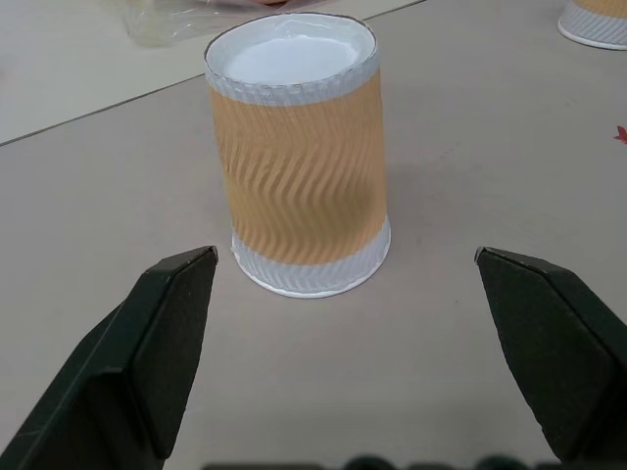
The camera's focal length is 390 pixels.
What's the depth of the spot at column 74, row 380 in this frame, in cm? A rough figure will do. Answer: Approx. 6 cm
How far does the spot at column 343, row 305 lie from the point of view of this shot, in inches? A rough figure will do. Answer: Approx. 6 in
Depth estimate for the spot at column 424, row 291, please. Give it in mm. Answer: Approx. 152 mm
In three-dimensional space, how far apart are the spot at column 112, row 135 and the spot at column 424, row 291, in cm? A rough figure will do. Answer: Approx. 21 cm
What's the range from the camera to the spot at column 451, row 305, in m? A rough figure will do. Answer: Approx. 0.15 m
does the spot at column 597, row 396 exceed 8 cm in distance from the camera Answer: No
